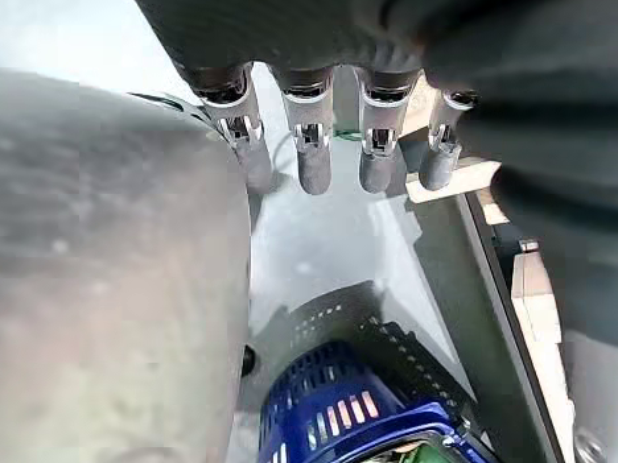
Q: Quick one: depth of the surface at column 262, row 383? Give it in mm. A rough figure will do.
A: Around 664 mm
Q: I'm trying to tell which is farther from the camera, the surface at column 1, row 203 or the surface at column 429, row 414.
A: The surface at column 429, row 414
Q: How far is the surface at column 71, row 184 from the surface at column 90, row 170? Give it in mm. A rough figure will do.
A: Around 9 mm
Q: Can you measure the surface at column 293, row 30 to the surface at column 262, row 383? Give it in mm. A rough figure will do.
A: Around 653 mm
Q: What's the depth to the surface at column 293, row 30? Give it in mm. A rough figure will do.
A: Around 83 mm
